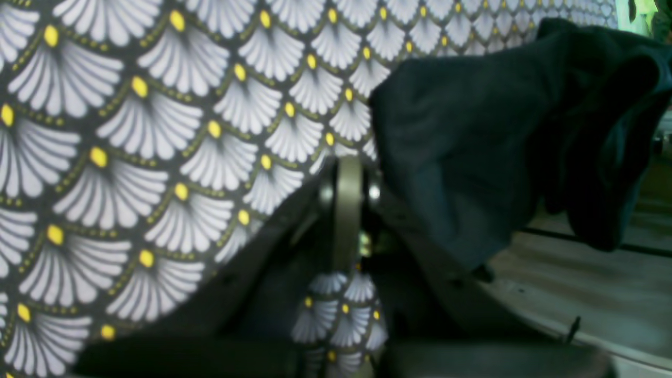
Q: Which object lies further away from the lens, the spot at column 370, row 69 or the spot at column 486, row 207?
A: the spot at column 486, row 207
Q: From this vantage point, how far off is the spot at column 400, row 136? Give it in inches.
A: 6.4 inches
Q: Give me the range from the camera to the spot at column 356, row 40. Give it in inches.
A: 6.2 inches
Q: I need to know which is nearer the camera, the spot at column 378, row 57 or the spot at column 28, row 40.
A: the spot at column 28, row 40
